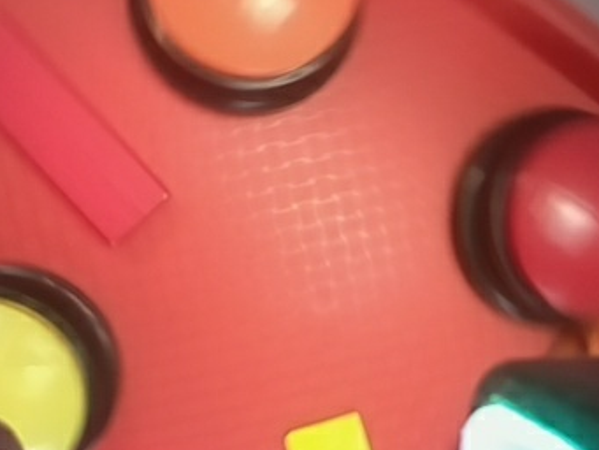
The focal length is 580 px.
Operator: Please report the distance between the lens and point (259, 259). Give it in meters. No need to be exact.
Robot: 0.23 metres.
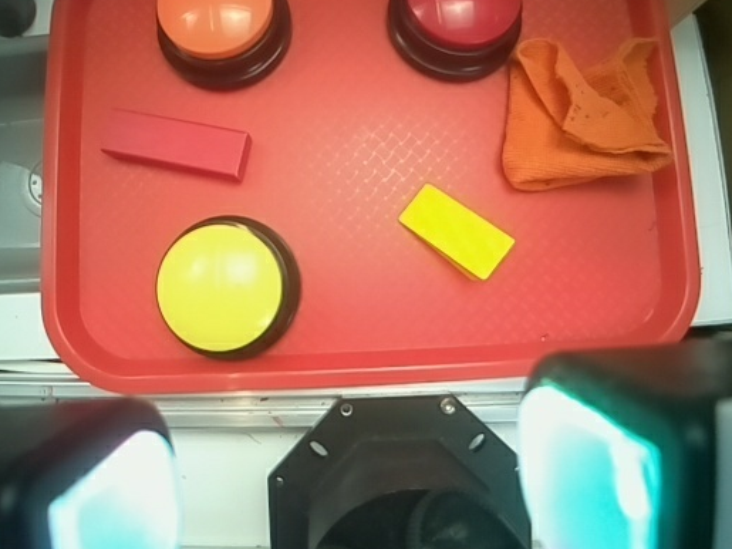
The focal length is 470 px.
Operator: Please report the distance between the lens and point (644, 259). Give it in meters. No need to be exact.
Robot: 0.30 metres.
